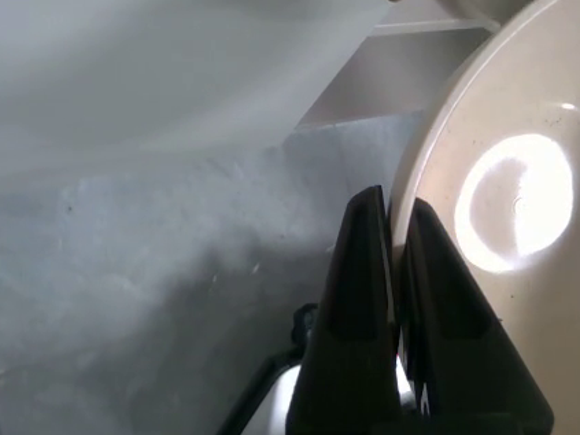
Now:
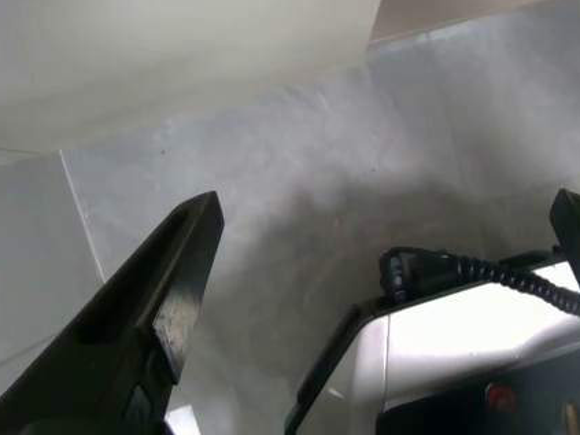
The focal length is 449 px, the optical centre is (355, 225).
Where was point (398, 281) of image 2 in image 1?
[309, 334]
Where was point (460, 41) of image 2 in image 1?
[360, 131]
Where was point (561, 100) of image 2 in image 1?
hidden
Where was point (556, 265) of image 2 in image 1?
hidden
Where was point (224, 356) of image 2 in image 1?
[115, 423]
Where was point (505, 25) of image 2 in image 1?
[396, 122]
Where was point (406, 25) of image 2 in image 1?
[321, 117]
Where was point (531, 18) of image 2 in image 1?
[416, 119]
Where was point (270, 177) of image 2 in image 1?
[182, 239]
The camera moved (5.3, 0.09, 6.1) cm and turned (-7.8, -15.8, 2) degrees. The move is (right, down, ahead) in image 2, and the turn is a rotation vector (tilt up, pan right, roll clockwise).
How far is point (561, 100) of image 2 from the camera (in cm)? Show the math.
In image 1: hidden, so can't triangulate
Depth ≈ 66.2 cm
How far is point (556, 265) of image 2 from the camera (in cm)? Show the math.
In image 1: hidden, so can't triangulate
Depth ≈ 43.4 cm
